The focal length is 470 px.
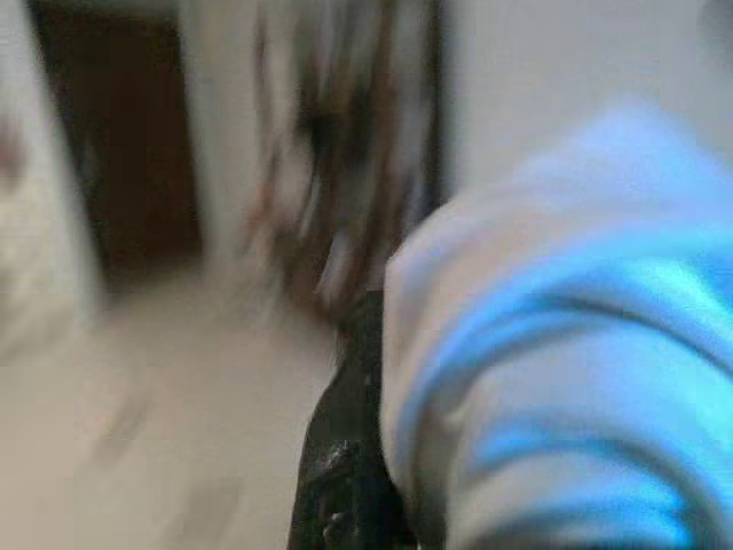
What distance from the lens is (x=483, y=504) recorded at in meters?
0.06

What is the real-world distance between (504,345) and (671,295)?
0.071 feet

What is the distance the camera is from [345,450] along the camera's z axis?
6.2 centimetres

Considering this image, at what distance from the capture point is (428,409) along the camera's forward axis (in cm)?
6.1

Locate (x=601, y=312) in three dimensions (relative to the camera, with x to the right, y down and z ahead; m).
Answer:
(0.030, 0.005, 0.059)

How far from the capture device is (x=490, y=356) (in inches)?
2.37

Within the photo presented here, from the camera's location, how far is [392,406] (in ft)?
0.20

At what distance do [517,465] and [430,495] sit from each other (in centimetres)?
1.2

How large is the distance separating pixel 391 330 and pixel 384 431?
14 mm

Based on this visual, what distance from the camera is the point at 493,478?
0.06 meters

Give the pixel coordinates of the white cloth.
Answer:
[572,345]

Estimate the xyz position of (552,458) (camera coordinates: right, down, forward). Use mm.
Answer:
(24, 24, 60)

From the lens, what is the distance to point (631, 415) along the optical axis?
58mm

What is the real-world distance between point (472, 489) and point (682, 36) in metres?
0.98

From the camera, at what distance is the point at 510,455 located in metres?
0.06
